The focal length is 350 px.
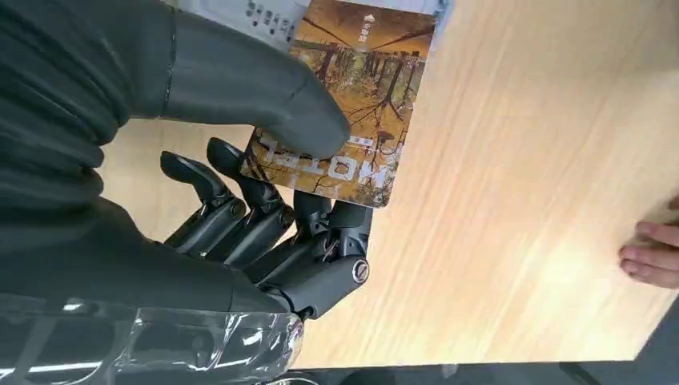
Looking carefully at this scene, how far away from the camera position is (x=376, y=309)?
0.908 ft

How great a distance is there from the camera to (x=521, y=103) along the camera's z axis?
24.9cm

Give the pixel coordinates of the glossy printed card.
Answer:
[344,96]

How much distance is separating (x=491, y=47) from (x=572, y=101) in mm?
92

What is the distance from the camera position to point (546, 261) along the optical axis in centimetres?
32.7

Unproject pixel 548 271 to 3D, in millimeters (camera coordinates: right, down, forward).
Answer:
(201, 74, 333)

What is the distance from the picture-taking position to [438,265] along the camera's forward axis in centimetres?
28.3

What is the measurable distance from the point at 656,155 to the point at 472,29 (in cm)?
24.1

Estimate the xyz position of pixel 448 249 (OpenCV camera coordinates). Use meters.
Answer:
(0.088, 0.044, 0.280)

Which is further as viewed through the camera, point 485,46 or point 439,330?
point 439,330

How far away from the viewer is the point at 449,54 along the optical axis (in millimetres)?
217

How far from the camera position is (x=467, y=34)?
8.49 inches

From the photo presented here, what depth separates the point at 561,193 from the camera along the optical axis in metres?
0.297

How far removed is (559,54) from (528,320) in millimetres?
256

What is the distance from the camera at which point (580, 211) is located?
0.314 m

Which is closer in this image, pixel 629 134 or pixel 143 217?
pixel 143 217

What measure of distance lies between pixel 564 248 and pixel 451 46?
232mm
